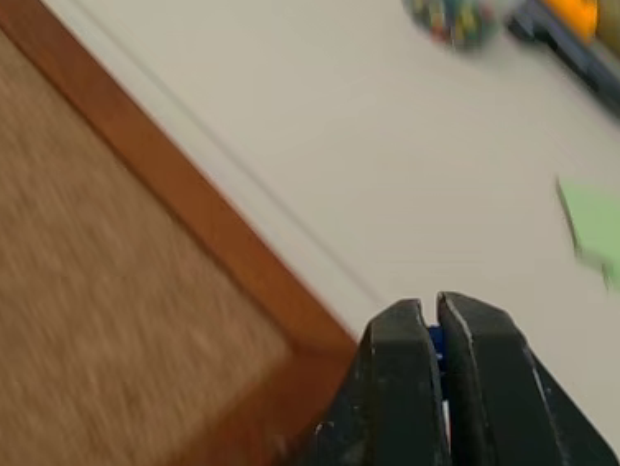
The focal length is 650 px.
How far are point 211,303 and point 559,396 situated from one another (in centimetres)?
12.1

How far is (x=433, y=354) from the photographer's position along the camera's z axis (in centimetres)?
7.6

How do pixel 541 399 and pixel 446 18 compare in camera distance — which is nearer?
pixel 541 399

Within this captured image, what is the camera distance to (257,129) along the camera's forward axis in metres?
0.254

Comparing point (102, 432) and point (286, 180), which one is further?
point (286, 180)

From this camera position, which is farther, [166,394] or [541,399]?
[166,394]

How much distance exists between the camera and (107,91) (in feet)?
0.689

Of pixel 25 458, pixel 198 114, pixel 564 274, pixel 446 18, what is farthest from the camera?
pixel 446 18

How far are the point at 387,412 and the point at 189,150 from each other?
176 mm

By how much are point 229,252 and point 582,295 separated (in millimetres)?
187

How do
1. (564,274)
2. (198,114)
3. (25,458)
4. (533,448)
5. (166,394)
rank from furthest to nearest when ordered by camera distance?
(564,274) → (198,114) → (166,394) → (25,458) → (533,448)

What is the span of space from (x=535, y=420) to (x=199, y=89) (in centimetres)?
21.2

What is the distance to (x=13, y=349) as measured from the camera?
0.148 meters

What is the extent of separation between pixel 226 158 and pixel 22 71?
69 mm

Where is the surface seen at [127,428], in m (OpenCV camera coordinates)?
(-0.041, 0.044, 0.148)

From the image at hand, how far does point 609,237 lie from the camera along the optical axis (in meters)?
0.340

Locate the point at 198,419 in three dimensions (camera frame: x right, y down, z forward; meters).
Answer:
(-0.026, 0.044, 0.156)

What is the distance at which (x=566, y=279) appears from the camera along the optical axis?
0.297 meters

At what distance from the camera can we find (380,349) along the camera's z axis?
76mm

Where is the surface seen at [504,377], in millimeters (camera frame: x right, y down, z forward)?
(22, 16, 71)

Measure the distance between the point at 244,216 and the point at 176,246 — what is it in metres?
0.041

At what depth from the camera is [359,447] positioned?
66 millimetres

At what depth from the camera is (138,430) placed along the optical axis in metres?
0.149
